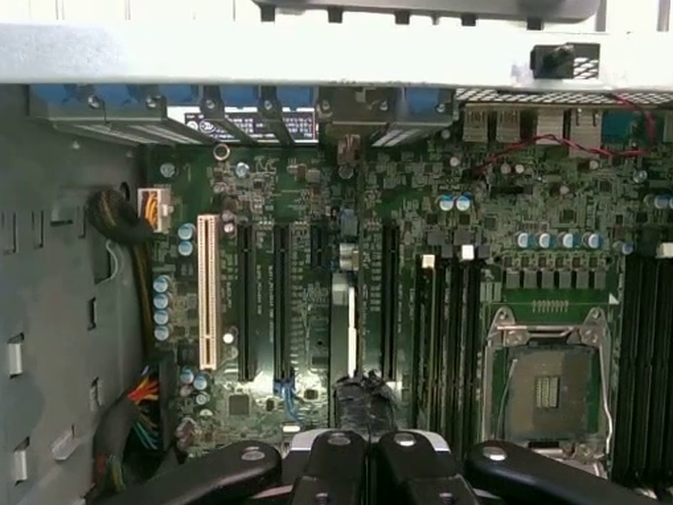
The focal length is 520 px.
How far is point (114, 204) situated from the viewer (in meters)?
0.233

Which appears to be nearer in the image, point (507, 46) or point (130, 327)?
point (507, 46)

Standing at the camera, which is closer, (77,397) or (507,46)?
(507,46)

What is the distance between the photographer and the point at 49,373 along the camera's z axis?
0.202 m

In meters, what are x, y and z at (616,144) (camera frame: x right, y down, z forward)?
(0.161, -0.062, 0.295)

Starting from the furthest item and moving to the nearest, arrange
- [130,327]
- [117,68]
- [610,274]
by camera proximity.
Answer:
[610,274] > [130,327] > [117,68]

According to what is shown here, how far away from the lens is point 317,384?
306 mm

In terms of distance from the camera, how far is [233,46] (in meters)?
0.139

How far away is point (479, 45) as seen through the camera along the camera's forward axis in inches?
5.59

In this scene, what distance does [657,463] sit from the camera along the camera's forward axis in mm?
316

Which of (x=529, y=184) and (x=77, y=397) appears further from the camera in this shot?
(x=529, y=184)

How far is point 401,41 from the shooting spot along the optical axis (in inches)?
5.54

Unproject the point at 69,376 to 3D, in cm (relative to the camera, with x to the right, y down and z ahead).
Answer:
(-11.2, 5.2, 21.8)

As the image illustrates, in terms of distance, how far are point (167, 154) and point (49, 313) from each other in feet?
0.389

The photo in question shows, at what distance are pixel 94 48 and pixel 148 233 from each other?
0.124 m

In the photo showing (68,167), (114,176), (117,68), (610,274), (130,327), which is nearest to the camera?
(117,68)

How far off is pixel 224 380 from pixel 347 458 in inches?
8.49

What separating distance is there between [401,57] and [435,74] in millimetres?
11

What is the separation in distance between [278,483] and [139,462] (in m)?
0.203

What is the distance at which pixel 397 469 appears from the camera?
0.097m

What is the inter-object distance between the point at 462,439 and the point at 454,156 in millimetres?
166

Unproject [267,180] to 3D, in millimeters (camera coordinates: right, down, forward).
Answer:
(-39, -41, 292)

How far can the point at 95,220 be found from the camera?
228 millimetres
